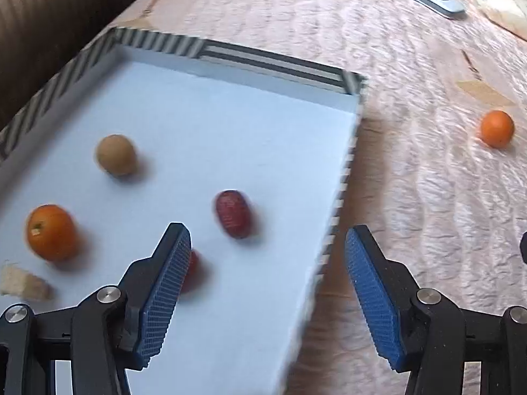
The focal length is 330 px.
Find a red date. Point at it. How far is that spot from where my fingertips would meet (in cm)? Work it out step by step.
Where the fingertips would meet: at (265, 240), depth: about 13.1 cm
Red date: at (234, 213), depth: about 17.3 cm
Ahead = object depth - fingertip depth = 17.3 - 13.1 = 4.2 cm
Right of the fingertips: about -1.6 cm
Down from the fingertips: about -0.3 cm
Distance = sqrt(ahead^2 + right^2 + down^2) = sqrt(4.2^2 + (-1.6)^2 + (-0.3)^2) = 4.5 cm
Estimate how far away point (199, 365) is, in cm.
13.6
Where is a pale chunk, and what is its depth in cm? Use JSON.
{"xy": [23, 282], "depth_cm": 12.9}
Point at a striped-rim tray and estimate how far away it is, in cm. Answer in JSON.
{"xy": [250, 58], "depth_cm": 24.7}
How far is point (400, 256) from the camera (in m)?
0.177
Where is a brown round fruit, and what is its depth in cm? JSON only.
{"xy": [116, 154], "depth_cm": 19.0}
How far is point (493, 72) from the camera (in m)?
0.319
